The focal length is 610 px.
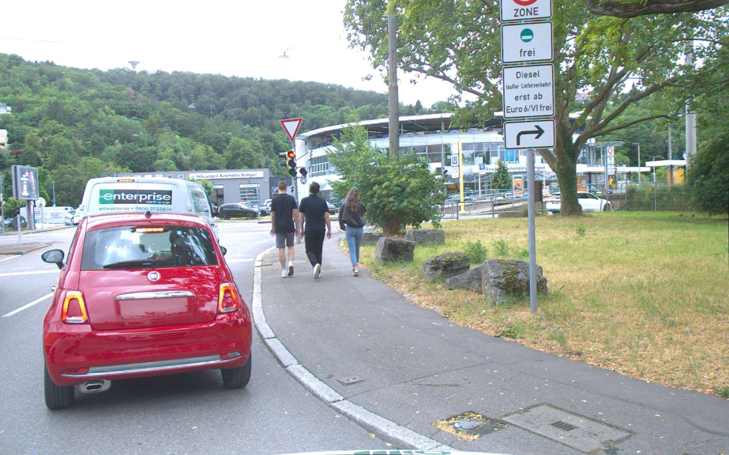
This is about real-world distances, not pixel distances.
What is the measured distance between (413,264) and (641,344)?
6.19 metres

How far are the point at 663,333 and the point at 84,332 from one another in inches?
209

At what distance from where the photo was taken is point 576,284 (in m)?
9.26

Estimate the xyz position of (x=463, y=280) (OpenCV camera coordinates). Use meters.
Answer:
(1.43, 0.83, 9.43)

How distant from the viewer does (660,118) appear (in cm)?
3008

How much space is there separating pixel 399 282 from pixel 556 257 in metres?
3.96

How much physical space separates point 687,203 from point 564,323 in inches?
1149

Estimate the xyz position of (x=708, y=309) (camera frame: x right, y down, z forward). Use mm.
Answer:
(3761, 913, 6826)

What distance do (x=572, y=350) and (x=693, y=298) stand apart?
2.61 meters

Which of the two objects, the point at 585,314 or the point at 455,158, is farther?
the point at 455,158

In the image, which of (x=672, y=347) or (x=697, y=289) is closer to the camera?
(x=672, y=347)

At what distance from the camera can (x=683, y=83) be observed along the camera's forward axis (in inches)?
860

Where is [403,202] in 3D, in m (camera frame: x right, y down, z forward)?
(1.03, -0.63, 19.06)

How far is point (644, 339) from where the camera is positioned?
19.1 feet

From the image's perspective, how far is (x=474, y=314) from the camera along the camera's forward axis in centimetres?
766

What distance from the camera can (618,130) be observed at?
2586 cm

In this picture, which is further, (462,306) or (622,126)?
(622,126)

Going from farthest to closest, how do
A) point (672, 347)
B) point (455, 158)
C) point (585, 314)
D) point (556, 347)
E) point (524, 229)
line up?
point (455, 158), point (524, 229), point (585, 314), point (556, 347), point (672, 347)

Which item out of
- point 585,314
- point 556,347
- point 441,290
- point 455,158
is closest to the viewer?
point 556,347

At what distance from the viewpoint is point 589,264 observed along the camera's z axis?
1123 cm

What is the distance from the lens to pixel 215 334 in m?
4.85

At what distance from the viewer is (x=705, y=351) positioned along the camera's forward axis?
18.0 ft

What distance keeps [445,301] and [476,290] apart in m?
0.70
